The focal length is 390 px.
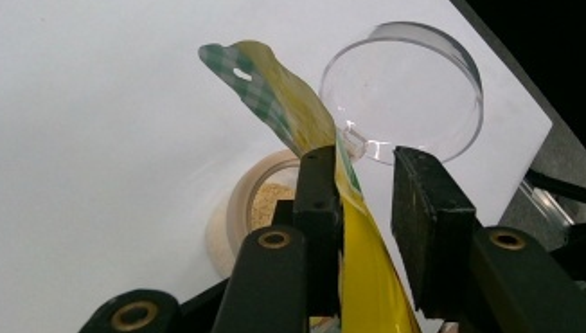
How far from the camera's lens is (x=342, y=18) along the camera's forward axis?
1.242ft

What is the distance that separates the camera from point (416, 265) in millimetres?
85

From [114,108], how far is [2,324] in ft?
0.476

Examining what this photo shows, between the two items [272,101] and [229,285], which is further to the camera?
[272,101]

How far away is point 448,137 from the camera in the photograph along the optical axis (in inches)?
7.33

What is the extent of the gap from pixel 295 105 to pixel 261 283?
0.090 meters

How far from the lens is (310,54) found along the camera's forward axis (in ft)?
1.162

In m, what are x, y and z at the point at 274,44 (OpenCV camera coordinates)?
(-0.016, -0.106, 0.344)

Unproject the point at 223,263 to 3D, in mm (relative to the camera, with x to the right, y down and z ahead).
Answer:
(-48, 69, 280)

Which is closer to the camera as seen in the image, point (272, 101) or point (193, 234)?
point (272, 101)

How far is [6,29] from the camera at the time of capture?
0.276 metres

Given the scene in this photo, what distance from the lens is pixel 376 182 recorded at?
0.343 metres

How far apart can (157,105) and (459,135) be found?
214mm

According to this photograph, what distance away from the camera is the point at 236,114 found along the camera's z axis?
12.38 inches

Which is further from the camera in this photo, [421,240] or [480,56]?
[480,56]

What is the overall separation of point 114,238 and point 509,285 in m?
0.254

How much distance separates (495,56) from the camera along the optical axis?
0.443 meters

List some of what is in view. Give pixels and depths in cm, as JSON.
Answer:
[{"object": "lid", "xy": [405, 85], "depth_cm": 18.4}, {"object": "bag", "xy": [369, 303], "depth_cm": 7.4}]
